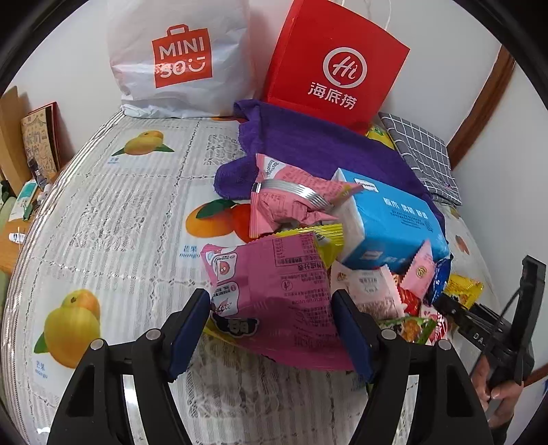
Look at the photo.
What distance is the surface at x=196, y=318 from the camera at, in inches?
Somewhere near 3.5 inches.
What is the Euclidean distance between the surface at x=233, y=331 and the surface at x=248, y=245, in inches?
Close to 2.0 inches.
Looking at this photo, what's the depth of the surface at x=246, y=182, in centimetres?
20.0 centimetres from the camera.
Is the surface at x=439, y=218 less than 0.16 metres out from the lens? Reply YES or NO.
NO
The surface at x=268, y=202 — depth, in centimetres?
Close to 16.3 centimetres.
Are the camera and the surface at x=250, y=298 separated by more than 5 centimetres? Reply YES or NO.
YES
